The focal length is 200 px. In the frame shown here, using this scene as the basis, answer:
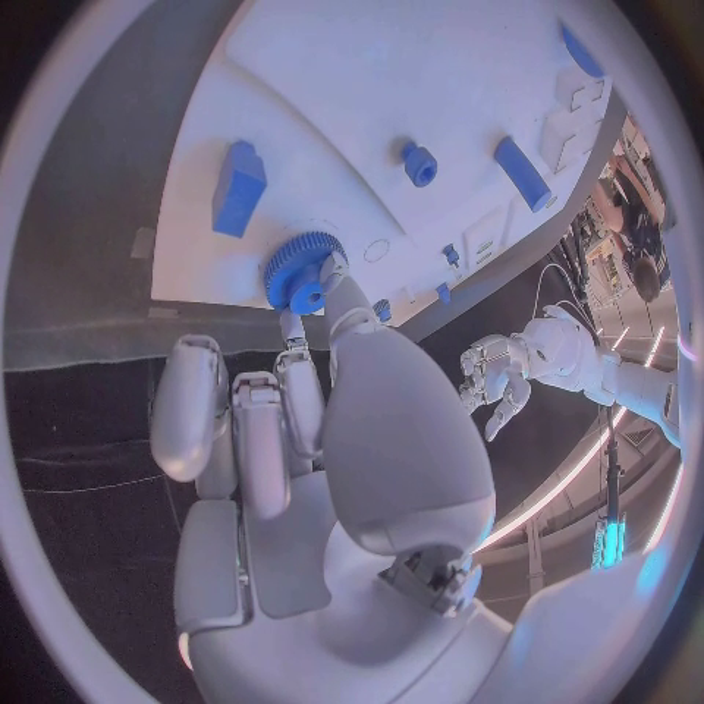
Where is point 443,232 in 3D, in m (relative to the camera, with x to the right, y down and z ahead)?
(0.095, -0.093, 0.167)

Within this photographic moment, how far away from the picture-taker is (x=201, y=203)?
0.219ft

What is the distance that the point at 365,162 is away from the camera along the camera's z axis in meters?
0.073

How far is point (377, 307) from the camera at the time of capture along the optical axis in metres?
0.248

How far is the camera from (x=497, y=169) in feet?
0.301

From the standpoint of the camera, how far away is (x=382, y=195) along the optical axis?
9.3cm

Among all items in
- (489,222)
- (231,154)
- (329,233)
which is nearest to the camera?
(231,154)

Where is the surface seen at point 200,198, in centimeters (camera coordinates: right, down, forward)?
(-6.6, -5.5, 6.5)

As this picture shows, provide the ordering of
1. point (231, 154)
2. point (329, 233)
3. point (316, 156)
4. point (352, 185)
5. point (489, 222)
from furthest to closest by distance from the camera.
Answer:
point (489, 222) > point (329, 233) > point (352, 185) > point (316, 156) > point (231, 154)

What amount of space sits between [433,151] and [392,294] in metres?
0.176

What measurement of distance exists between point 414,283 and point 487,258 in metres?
0.135

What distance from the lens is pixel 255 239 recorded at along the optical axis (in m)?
0.100

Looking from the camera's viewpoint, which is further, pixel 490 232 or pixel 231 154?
pixel 490 232

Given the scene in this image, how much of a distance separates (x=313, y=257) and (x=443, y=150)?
0.299ft

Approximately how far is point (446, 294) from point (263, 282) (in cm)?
27.0

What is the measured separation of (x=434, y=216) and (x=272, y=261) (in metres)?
0.117

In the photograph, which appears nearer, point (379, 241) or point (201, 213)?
point (201, 213)

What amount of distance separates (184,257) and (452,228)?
0.714 feet

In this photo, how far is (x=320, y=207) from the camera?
0.101 metres

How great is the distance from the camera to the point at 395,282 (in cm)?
22.3

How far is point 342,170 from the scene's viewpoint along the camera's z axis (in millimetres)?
86

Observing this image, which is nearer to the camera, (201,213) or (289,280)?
(201,213)

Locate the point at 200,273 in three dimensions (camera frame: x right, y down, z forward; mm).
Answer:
(-90, -39, 99)
